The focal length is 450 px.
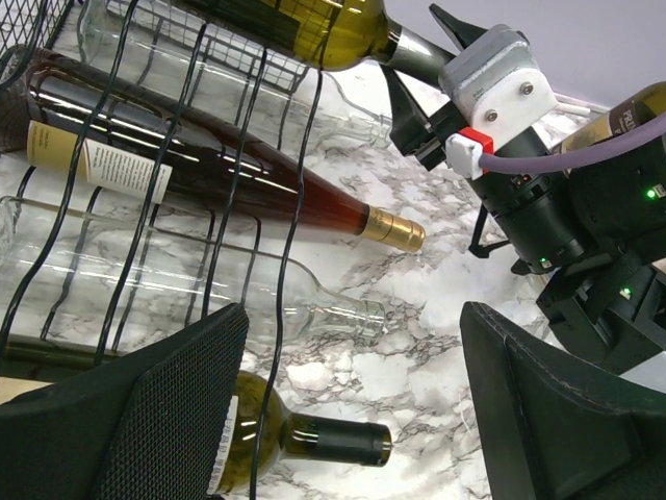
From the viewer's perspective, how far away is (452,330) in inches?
17.63

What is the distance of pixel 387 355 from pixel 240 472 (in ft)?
0.576

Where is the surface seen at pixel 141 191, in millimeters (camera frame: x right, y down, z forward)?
(-130, -40, 321)

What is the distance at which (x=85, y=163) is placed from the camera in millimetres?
303

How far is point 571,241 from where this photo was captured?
0.266 m

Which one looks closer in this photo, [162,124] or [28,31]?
[162,124]

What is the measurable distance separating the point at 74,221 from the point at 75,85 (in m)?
0.086

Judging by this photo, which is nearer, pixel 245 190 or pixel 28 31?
pixel 245 190

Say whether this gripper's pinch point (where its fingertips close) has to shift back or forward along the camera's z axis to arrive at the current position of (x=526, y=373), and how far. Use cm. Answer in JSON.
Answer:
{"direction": "back", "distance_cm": 6.0}

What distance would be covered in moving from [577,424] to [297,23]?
29.0 cm

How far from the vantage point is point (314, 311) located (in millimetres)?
328

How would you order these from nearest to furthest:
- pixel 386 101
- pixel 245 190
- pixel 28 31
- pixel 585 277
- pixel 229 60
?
1. pixel 585 277
2. pixel 245 190
3. pixel 28 31
4. pixel 229 60
5. pixel 386 101

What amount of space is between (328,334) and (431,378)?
0.366ft

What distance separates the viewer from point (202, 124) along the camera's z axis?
332mm

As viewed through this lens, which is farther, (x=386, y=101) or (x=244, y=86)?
(x=386, y=101)

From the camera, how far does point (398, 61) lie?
32.2cm

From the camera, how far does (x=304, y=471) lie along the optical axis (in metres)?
0.349

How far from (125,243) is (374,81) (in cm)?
32.5

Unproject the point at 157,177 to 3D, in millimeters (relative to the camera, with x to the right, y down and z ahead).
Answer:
(-117, -49, 315)

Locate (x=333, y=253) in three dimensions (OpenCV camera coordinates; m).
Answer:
(0.002, 0.003, 0.422)

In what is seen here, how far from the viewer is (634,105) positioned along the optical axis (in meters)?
0.408

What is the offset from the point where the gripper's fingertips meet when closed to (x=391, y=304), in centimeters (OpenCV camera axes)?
(5.0, 3.2, 27.9)

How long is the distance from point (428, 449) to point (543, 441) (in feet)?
1.144

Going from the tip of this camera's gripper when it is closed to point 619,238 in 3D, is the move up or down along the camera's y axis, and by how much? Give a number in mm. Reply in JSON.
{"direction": "up", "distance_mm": 28}

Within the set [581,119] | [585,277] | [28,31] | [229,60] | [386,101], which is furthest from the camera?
[581,119]

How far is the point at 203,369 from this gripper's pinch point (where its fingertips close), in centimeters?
5.4

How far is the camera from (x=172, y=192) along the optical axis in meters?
0.327
